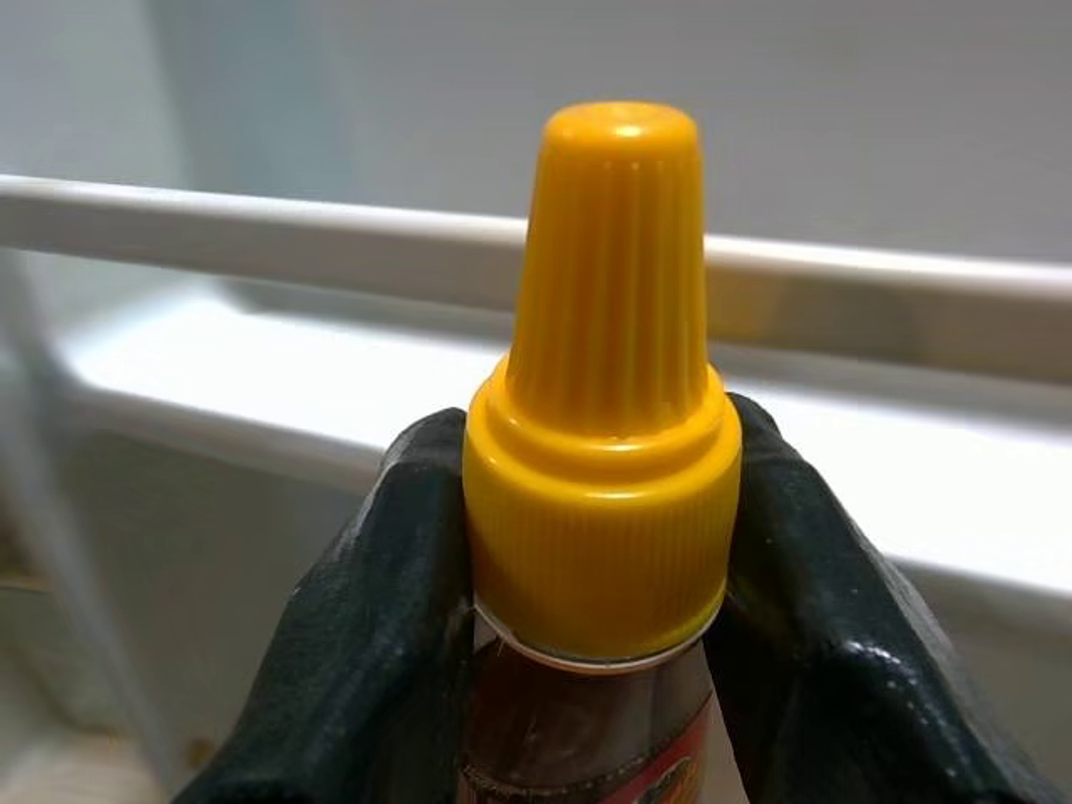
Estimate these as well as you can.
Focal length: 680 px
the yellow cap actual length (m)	0.053
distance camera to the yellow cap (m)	0.059
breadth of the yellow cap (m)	0.023
